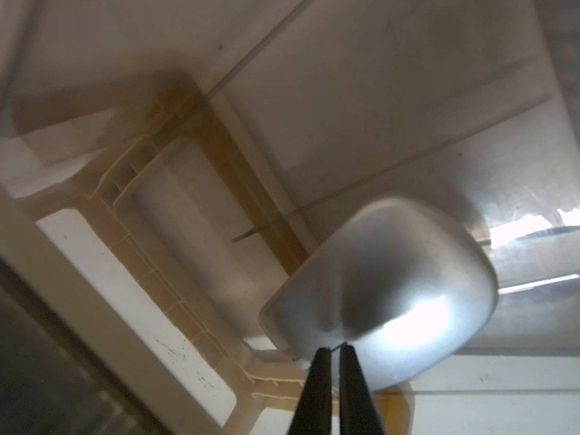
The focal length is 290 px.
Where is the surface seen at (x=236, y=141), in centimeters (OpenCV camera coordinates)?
(-2.4, -3.3, 13.7)

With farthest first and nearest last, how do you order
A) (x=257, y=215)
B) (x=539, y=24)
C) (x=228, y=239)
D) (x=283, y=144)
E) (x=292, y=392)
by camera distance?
(x=292, y=392), (x=228, y=239), (x=257, y=215), (x=283, y=144), (x=539, y=24)

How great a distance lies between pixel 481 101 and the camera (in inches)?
3.16

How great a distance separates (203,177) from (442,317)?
0.420 ft

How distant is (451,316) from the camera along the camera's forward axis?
3.41 inches

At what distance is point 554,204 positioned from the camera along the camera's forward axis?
83 millimetres

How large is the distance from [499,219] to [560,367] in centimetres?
7.1

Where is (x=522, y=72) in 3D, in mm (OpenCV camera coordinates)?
(65, -38, 72)

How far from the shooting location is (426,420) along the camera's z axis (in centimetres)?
16.8

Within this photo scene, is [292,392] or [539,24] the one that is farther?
[292,392]

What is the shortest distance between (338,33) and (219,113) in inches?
2.51

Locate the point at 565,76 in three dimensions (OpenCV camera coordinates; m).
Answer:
(0.074, -0.035, 0.067)

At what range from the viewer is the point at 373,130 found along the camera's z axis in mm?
102

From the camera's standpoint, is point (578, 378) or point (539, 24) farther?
point (578, 378)

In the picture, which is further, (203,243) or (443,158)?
(203,243)

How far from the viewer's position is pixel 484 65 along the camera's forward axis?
0.249 feet

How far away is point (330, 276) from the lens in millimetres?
98

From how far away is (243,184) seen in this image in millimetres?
148

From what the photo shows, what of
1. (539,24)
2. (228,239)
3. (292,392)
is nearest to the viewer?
(539,24)

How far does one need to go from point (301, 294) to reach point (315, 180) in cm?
4.6

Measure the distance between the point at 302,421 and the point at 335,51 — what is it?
0.331 ft

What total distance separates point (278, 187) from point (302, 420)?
8.9cm

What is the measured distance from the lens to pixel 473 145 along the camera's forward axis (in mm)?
87
